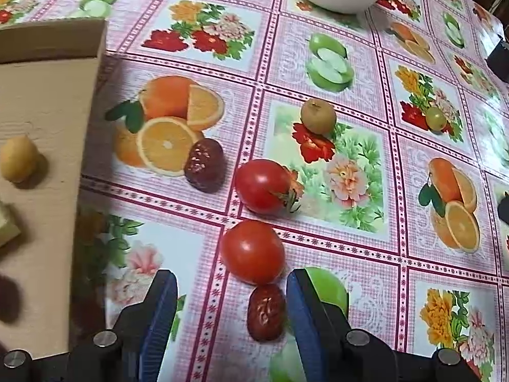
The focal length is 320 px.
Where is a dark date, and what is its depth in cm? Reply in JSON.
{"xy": [266, 311], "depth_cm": 15.1}
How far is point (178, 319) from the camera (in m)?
0.157
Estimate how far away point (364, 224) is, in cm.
20.2
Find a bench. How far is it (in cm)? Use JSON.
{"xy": [350, 219], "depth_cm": 20.3}
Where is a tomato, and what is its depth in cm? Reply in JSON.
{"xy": [252, 252], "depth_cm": 15.5}
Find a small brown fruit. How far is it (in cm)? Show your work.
Position in the image: (317, 116)
Edge pixels: (300, 111), (336, 122)
Apparent span = √((336 − 300)² + (122 − 111)²) = 38 px
Real span ≈ 2.7 cm
Depth = focal length × real span / apparent span = 320 × 2.7 / 38 = 22.7 cm
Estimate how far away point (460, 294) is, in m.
0.188
